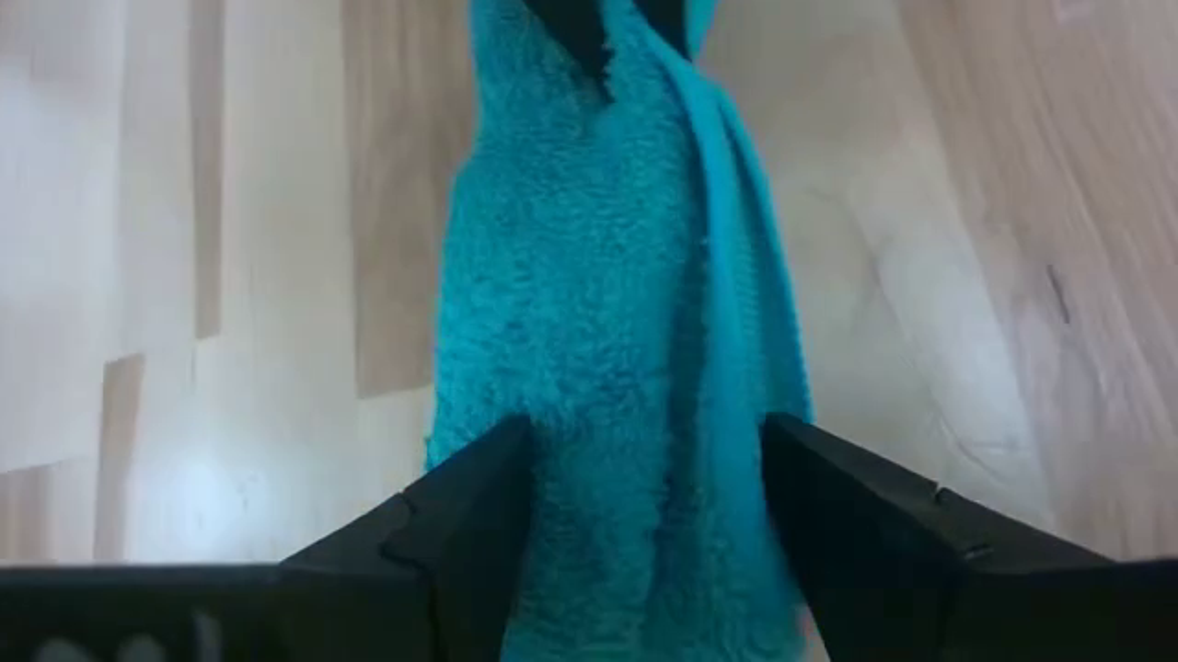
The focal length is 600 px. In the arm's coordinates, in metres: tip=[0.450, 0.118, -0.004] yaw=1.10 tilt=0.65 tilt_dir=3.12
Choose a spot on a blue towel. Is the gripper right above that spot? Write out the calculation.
Blue towel: pixel (619, 324)
Going straight down, the gripper lands at: (646, 434)
Gap right in the image ≈ -0.005 m
Gap up in the image ≈ 0.020 m
Image right, in the arm's axes = (cos(yaw), sin(yaw)) = (cos(1.10), sin(1.10)) = (0.454, 0.891)
Image up, in the arm's axes = (-sin(yaw), cos(yaw)) = (-0.891, 0.454)
Move = gap right × image right + gap up × image up = -0.005 × (0.454, 0.891) + 0.020 × (-0.891, 0.454) = (-0.020, 0.005) m
Target = tip + move = (0.450, 0.118) + (-0.020, 0.005) = (0.430, 0.123) m
Distance to move = √((-0.020)² + 0.005²) = 0.021 m
Lined up (within 0.02 m)? 0.021 ≥ 0.02, so no
